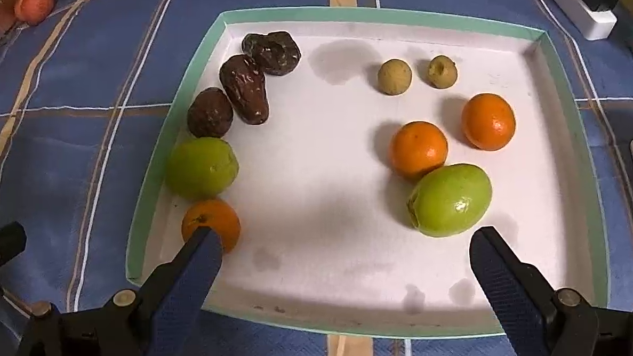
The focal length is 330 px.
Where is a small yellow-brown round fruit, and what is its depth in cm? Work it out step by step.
Position in the image: (393, 75)
Edge pixels: (395, 59), (395, 95)
Size in the image = 95 - 59 = 36 px
True size ≈ 2.6 cm
Distance from the camera = focal length · true size / size in the image = 330 · 2.6 / 36 = 23.8 cm
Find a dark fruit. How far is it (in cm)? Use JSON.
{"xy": [210, 113], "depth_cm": 20.6}
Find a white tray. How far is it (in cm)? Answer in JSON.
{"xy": [328, 253], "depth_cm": 18.5}
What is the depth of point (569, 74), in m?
0.25
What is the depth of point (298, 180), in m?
0.21
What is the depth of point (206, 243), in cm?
9.4
